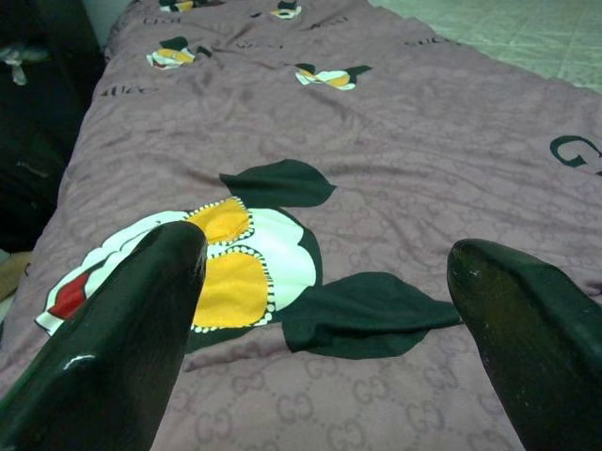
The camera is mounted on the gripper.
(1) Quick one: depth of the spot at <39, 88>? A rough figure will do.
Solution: Approx. 925 mm
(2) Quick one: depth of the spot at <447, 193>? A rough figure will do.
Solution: Approx. 331 mm
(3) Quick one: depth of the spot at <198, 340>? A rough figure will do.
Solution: Approx. 234 mm
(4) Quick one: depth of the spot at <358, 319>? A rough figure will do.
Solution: Approx. 229 mm
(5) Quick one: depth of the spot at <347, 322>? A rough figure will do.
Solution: Approx. 226 mm
